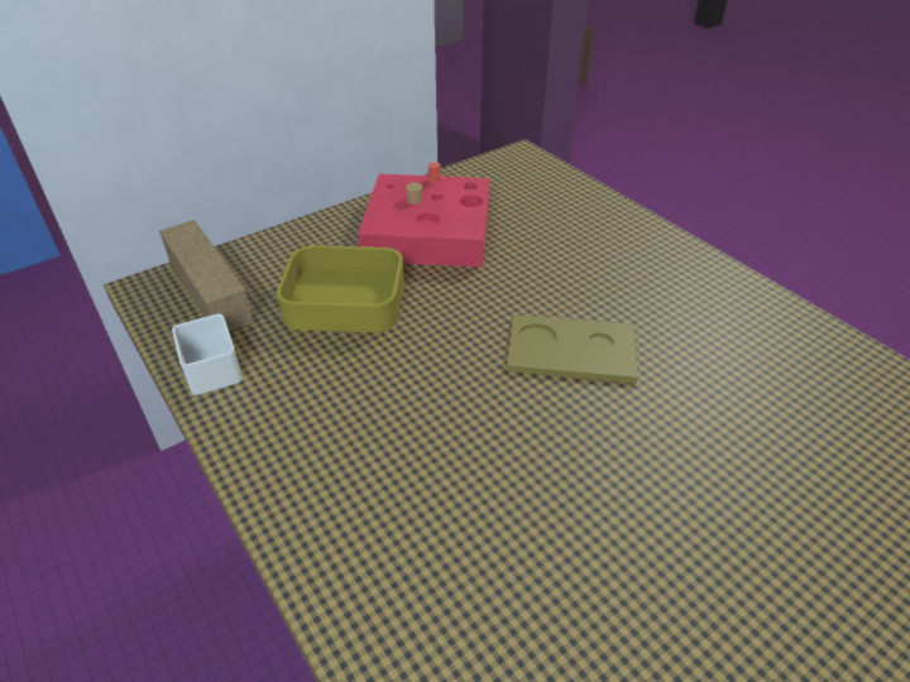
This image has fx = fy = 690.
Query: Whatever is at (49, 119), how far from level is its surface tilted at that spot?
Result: About 90 deg
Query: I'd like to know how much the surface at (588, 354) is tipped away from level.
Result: About 1 deg
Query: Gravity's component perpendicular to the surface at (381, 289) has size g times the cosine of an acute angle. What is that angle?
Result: About 0 deg
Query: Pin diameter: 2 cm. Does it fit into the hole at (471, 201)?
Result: Yes
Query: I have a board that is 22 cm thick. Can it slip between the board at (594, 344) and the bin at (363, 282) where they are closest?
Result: No
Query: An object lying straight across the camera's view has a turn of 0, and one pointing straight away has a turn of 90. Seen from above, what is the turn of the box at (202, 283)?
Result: About 56 deg
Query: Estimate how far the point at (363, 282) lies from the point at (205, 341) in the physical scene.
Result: About 21 cm
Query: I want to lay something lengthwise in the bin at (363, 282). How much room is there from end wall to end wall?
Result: About 13 cm
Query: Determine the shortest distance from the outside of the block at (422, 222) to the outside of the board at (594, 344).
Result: About 11 cm
